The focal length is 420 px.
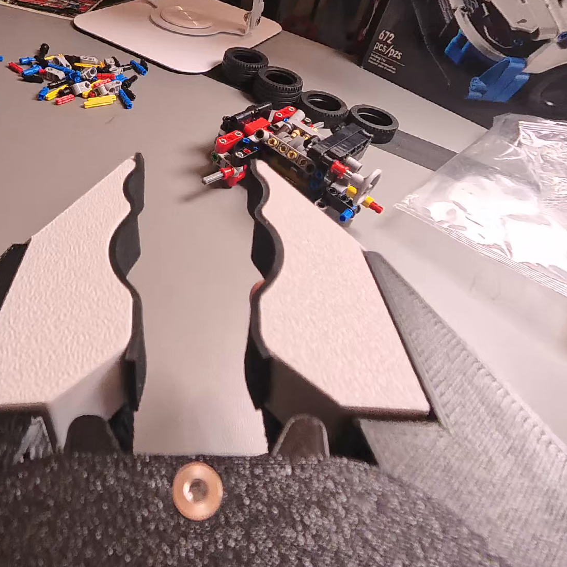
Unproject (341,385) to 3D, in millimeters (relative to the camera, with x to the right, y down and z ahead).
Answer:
(8, 15, 73)

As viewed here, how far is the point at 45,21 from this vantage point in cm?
34.9

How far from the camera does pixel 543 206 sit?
29.7 cm

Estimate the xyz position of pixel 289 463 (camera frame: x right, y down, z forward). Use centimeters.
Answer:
(0.0, 2.1, 5.9)

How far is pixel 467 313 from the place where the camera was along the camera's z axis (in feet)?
0.86

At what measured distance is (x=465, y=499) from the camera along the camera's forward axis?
6.5 cm

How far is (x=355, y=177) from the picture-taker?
9.14 inches

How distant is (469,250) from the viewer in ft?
0.98

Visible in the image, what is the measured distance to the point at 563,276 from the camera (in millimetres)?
271

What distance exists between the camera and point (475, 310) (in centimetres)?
26.6

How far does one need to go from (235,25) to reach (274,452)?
0.50 metres

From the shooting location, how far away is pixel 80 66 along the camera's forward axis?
306mm

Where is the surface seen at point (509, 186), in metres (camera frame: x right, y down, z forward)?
(0.145, -0.069, 0.303)
